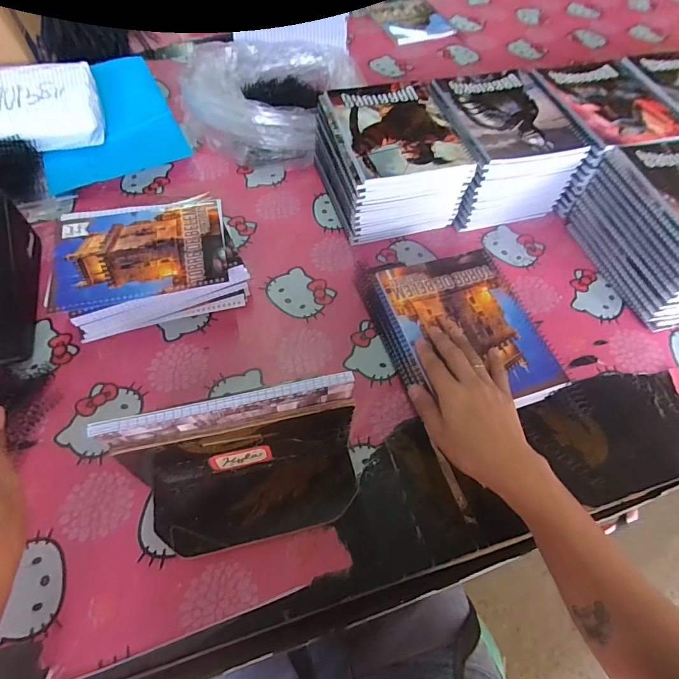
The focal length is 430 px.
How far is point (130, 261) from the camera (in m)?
0.518
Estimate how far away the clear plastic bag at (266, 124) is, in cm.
73.7
